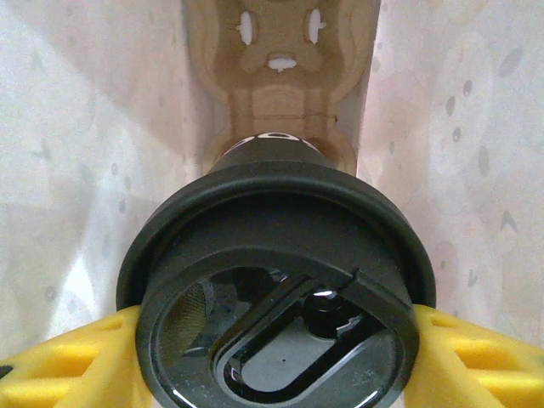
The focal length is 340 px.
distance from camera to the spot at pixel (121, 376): 71 millimeters
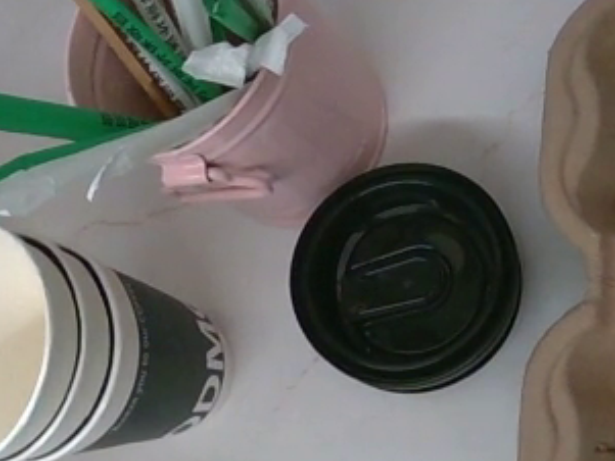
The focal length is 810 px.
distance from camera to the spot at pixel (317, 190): 350 millimeters
